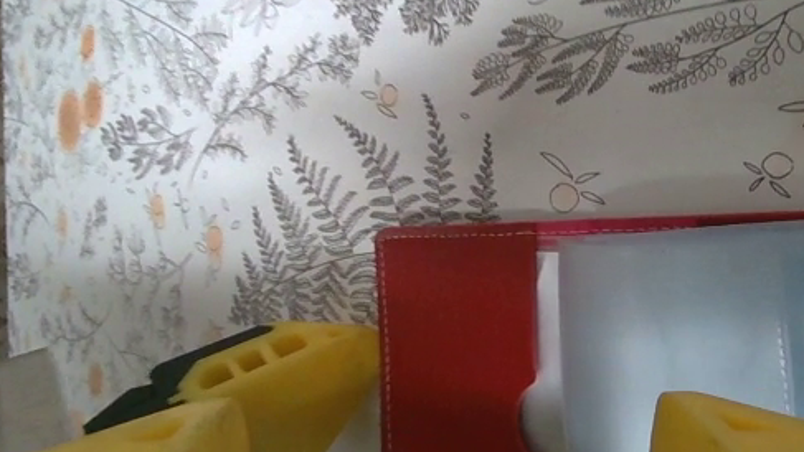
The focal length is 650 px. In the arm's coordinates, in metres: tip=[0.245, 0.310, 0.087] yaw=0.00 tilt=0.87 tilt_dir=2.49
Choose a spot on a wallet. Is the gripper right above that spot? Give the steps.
Wallet: at (751, 291)
Going straight down, the gripper lands at: (651, 347)
Gap right in the picture: about 0.020 m
Gap up in the picture: about 0.014 m
Picture right, in the arm's axes = (cos(yaw), sin(yaw)) = (cos(0.00), sin(0.00)) = (1.000, 0.000)
Picture up, in the arm's axes = (-sin(yaw), cos(yaw)) = (0.000, 1.000)
Move = gap right * picture right + gap up * picture up = 0.020 * (1.000, 0.000) + 0.014 * (0.000, 1.000) = (0.020, 0.014) m
New position = tip + move = (0.245, 0.310) + (0.020, 0.014) = (0.265, 0.324) m
Length of the move = sqrt(0.020^2 + 0.014^2) = 0.024 m
Lined up (within 0.02 m)? 0.024 >= 0.02, so no
